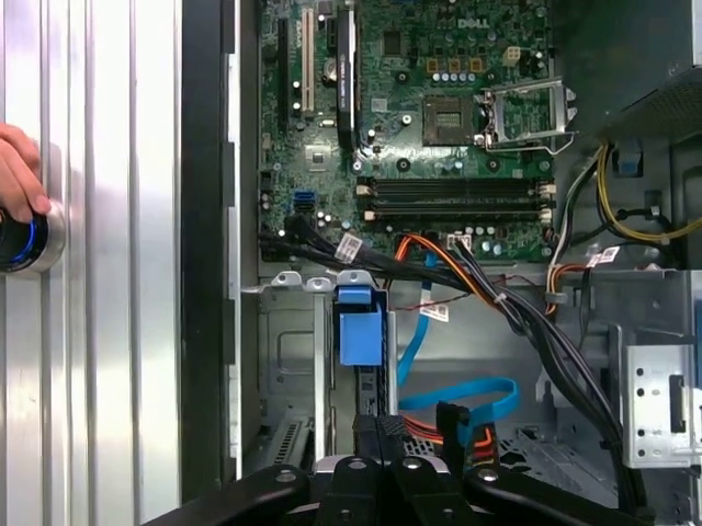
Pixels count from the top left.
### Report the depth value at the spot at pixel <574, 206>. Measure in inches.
around 15 inches

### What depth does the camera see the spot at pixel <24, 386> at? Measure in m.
around 0.38 metres

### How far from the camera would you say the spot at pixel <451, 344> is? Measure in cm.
around 38 centimetres

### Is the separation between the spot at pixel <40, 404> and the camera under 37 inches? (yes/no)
yes

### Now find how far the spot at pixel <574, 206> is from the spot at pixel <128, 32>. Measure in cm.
around 42 centimetres

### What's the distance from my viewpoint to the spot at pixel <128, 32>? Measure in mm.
around 387 millimetres

